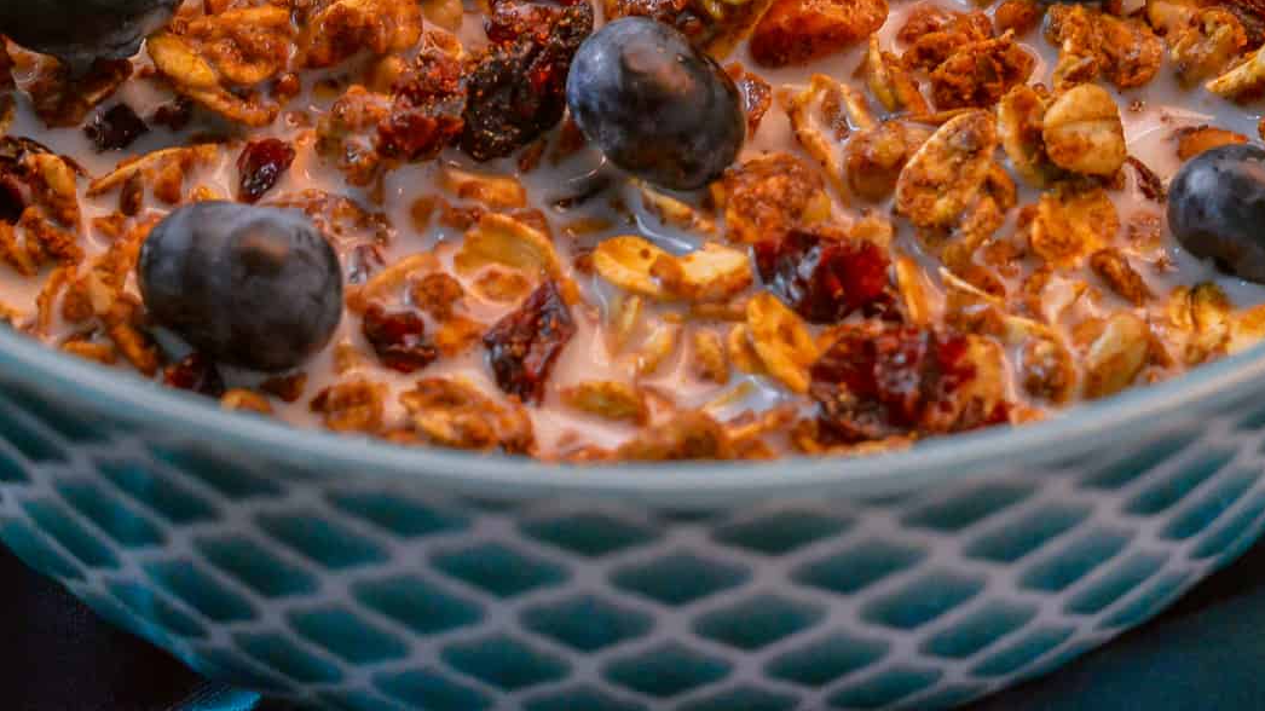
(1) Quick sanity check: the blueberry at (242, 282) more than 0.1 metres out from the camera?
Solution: yep
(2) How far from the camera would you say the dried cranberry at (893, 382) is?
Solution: 0.263 metres
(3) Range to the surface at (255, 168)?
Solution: 0.290 metres
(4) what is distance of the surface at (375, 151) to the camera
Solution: 0.289 metres
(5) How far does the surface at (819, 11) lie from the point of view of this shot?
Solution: 0.299 metres
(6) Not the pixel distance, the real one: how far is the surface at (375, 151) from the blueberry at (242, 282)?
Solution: 0.029 metres
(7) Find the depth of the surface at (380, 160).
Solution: 0.289 metres
